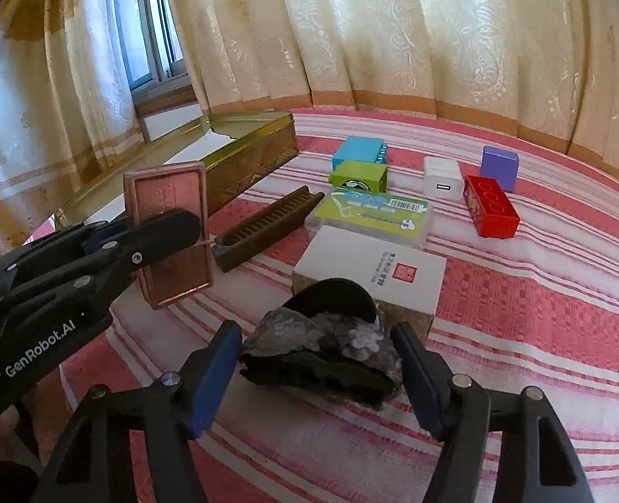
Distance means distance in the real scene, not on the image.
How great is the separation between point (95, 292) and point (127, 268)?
2.7 centimetres

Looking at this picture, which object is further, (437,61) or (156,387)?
(437,61)

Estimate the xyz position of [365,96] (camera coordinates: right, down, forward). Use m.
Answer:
(0.106, -0.298, 0.452)

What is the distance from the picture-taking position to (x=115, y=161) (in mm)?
820

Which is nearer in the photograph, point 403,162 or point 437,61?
point 403,162

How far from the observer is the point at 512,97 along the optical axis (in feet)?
0.975

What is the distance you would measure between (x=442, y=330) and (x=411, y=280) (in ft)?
0.119

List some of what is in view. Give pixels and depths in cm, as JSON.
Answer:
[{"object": "green brick", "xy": [358, 176], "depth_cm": 20.1}, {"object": "green label", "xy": [373, 216], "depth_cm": 16.8}, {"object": "purple block", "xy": [499, 166], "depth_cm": 20.7}, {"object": "brown ridged bar", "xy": [268, 225], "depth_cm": 19.2}, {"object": "white charger", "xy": [444, 179], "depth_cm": 21.0}, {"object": "red brick", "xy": [490, 207], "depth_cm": 17.1}]

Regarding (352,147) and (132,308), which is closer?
(132,308)

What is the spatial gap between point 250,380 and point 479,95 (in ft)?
1.651

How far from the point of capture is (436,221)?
197 millimetres

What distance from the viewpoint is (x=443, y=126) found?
0.371m

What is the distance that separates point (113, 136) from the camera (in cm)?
74.2

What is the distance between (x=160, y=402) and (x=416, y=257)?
0.436 feet

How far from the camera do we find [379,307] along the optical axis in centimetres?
12.4

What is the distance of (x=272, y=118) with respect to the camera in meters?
0.317

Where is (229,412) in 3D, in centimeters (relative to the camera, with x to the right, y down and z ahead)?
(-4.0, 7.9, 11.2)

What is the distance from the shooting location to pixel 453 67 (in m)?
0.326
